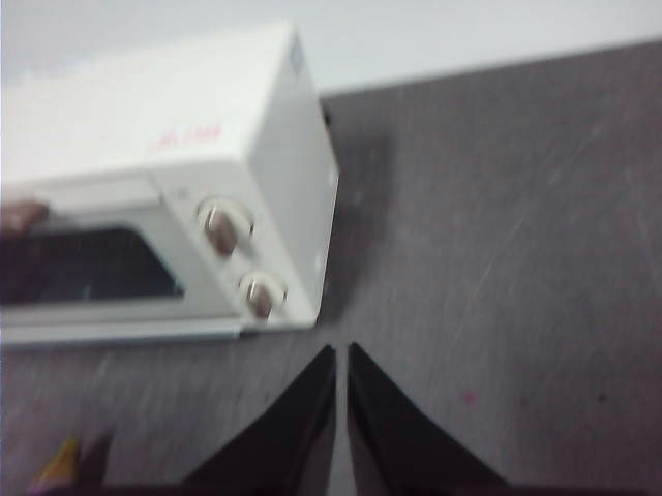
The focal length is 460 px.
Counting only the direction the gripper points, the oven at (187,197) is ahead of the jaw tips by 0.18 m.
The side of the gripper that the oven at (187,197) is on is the left.
